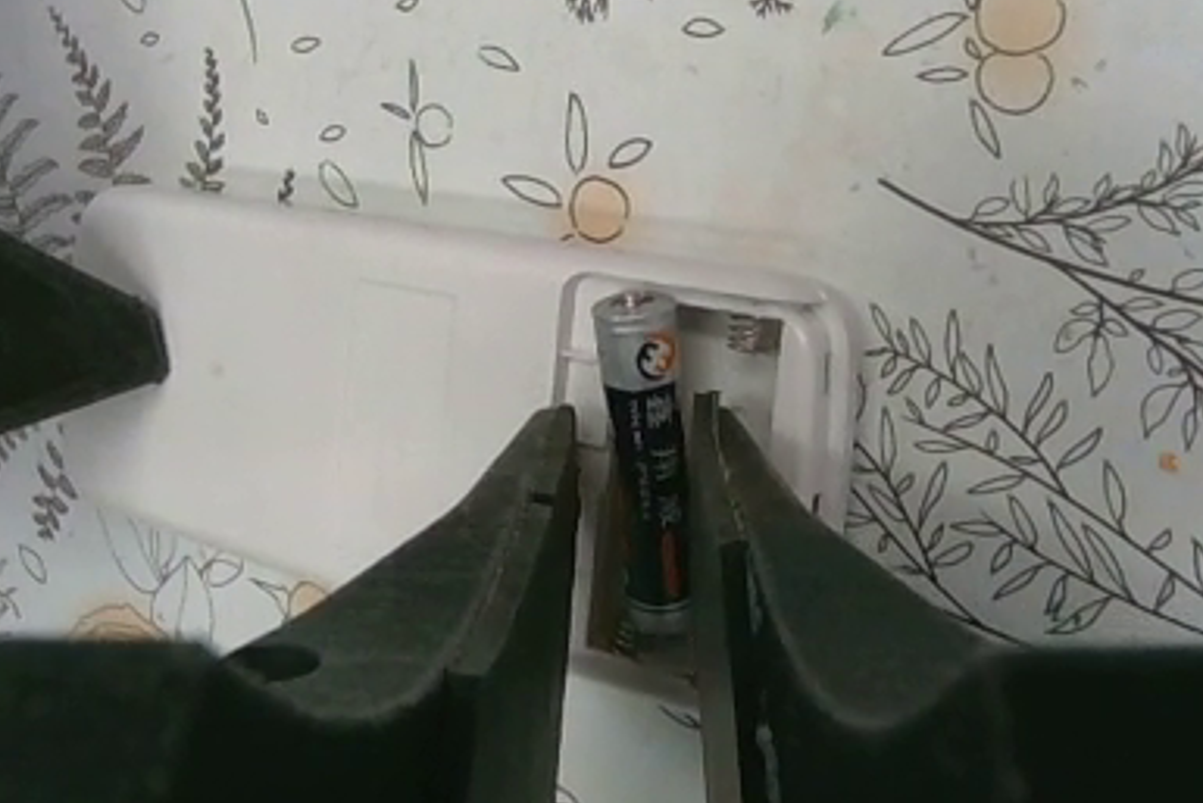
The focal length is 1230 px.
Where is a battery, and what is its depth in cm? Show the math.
Pixel: (638, 317)
Edge pixels: (634, 291), (653, 631)
Size in pixels = √((653 − 634)² + (631 − 291)²) = 341 px
True size ≈ 4.2 cm
Distance from the camera = focal length × true size ÷ size in pixels = 1230 × 4.2 ÷ 341 = 15.1 cm
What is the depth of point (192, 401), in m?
0.185
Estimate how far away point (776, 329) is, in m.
0.154
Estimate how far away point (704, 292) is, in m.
0.154
